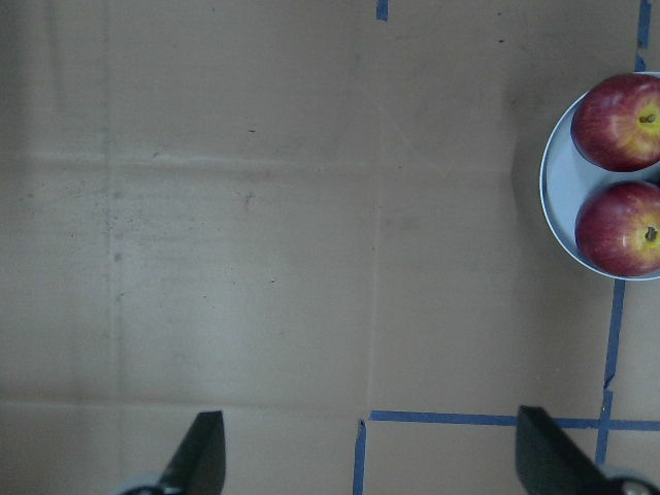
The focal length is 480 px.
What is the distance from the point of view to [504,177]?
0.443 meters

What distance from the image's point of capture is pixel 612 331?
0.457 meters

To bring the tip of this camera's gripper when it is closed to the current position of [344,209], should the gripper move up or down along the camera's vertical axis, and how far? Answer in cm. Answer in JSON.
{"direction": "up", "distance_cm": 9.5}

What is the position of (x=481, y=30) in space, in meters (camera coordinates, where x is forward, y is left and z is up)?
(0.429, -0.134, 0.196)

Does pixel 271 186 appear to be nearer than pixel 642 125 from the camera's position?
No

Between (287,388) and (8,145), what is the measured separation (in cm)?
34.8

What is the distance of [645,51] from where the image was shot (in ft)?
1.407

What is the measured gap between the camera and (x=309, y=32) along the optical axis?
0.430 meters

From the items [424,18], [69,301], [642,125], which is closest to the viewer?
[642,125]

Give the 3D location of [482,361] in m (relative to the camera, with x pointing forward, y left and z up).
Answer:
(0.462, -0.146, -0.109)

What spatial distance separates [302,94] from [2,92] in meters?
0.278

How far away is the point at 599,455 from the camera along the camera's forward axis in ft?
1.547

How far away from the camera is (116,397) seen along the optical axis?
1.540 feet

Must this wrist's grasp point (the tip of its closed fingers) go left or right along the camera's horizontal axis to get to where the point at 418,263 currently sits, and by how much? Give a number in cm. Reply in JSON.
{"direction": "right", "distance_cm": 7.0}

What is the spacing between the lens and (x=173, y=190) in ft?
1.467

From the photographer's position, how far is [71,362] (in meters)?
0.466

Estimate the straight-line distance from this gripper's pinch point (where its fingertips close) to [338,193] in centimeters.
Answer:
30.6

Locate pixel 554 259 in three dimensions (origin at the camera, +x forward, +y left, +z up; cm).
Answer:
(45.1, -21.0, -1.0)

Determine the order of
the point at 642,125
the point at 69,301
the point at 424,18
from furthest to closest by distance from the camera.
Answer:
the point at 69,301 > the point at 424,18 > the point at 642,125

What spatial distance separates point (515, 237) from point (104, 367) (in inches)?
16.28

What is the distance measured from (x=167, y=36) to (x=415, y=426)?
435mm

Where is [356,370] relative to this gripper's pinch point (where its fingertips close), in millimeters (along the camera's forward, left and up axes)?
(304, -12, -60)

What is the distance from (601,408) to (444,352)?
16.5cm

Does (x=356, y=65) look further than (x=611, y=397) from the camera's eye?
No

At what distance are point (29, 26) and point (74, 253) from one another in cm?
21.0

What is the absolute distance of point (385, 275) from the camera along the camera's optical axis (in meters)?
0.454
